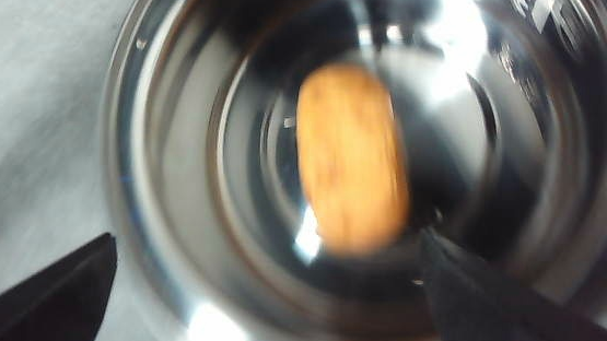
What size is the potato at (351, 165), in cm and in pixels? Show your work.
True size: about 9.7 cm
Endpoints: (334, 65), (366, 253)
Size in the image = sqrt((366 - 334)^2 + (253 - 65)^2) = 191 px
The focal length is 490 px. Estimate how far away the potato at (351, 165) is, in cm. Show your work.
Distance from the camera = focal length * true size / size in the image = 490 * 9.7 / 191 = 24.9 cm
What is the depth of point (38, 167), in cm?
41.9
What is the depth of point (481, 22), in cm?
25.2
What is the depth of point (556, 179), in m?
0.22
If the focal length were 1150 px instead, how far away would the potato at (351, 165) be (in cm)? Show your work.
Distance from the camera = focal length * true size / size in the image = 1150 * 9.7 / 191 = 58.4 cm
